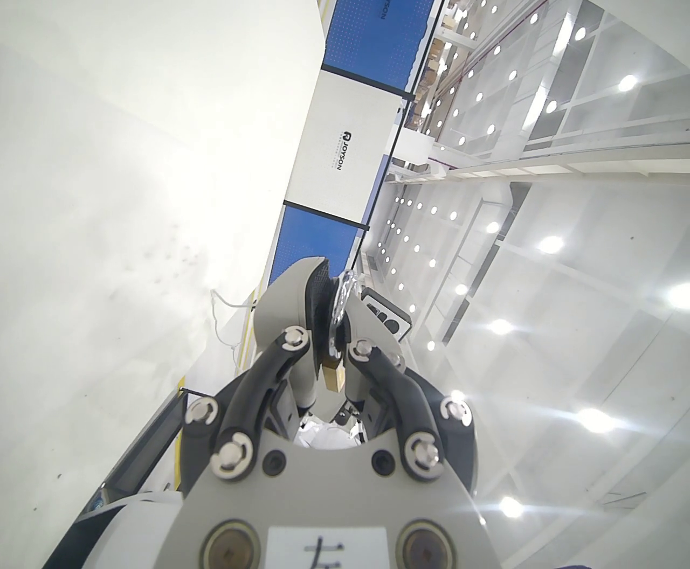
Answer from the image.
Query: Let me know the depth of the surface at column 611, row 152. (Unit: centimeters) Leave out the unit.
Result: 506.6
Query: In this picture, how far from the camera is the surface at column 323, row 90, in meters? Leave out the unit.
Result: 2.542
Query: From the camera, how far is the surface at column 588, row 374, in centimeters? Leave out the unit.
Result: 535.1
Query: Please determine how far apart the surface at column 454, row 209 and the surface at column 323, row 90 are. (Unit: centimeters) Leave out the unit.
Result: 975.7
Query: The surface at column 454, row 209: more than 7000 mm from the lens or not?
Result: Yes.
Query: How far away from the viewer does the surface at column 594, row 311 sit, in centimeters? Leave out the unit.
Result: 556.0
